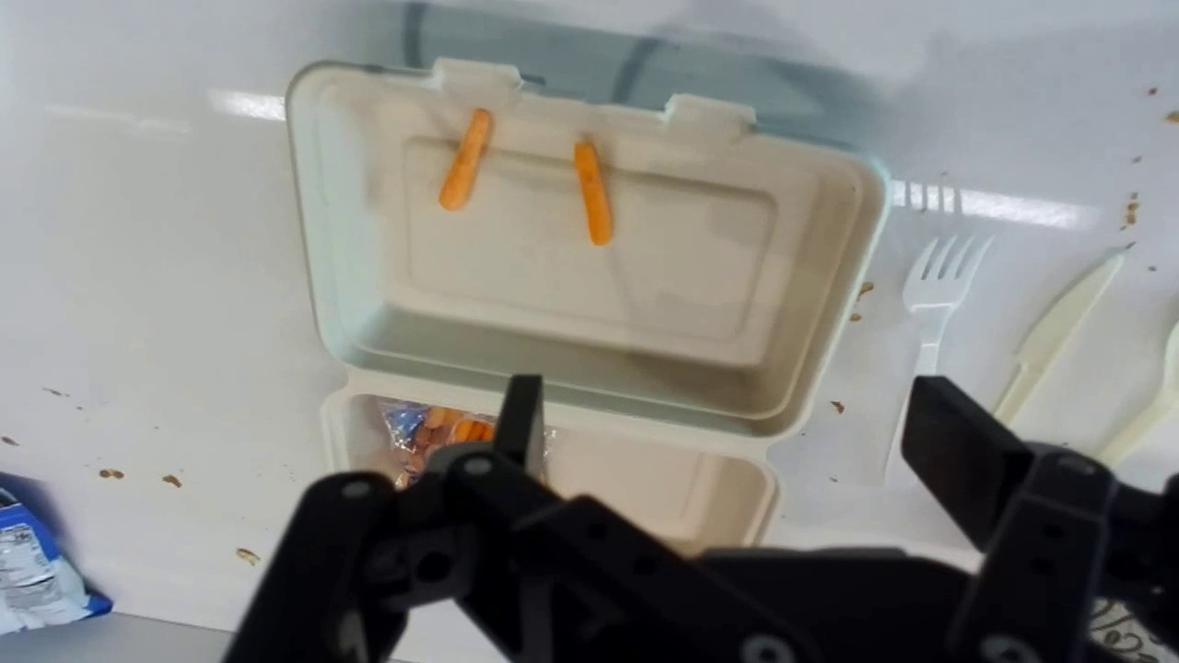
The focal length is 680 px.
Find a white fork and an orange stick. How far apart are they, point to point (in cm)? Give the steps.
White fork: at (939, 279), depth ≈ 29.4 cm
Orange stick: at (464, 168), depth ≈ 28.0 cm
Gap in the image plane ≈ 20.9 cm
Depth gap = 29.4 - 28.0 = 1.4 cm
Straight-line distance = sqrt(gap in the image plane^2 + depth gap^2) = sqrt(20.9^2 + 1.4^2) = 20.9 cm
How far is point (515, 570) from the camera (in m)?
0.10
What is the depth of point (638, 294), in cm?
31.4
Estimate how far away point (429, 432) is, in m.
0.37
